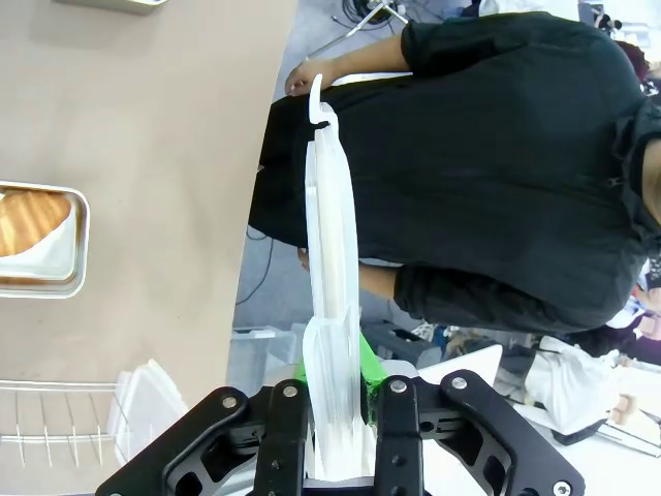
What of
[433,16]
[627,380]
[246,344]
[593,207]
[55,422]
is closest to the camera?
[593,207]

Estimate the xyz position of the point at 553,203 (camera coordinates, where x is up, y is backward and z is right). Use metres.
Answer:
(0.065, -0.395, 0.267)

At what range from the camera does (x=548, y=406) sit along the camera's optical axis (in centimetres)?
232.2

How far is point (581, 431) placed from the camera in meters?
2.21

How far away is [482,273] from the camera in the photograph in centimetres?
49.2

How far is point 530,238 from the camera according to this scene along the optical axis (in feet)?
1.37

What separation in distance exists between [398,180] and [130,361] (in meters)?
0.46

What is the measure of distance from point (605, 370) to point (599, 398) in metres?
0.21

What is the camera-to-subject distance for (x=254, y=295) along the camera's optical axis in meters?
1.65

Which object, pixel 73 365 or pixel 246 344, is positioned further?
pixel 246 344

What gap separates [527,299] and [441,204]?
181mm

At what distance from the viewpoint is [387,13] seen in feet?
5.90

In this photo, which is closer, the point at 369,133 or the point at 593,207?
the point at 593,207

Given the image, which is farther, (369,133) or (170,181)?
(369,133)

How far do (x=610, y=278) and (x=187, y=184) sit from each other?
1.926ft

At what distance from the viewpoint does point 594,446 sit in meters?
2.20

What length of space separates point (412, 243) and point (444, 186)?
0.10m

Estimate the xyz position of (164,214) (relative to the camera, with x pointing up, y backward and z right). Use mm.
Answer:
(59, -487, -230)

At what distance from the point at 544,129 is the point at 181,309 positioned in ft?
1.80

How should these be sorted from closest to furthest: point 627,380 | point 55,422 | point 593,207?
point 593,207 → point 55,422 → point 627,380

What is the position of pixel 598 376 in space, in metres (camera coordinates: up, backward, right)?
(-0.886, -2.189, 1.985)

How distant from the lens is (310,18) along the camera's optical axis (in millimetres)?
1561

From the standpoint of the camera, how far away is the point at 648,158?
1.020 feet
